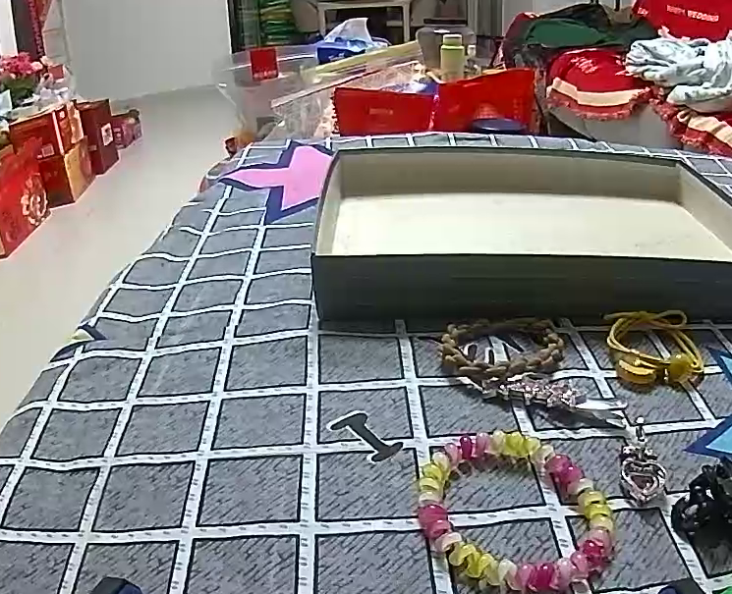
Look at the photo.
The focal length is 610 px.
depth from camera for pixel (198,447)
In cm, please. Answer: approx. 23.2 centimeters
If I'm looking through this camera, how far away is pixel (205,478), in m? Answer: approx. 0.216 meters
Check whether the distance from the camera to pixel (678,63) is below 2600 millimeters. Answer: yes
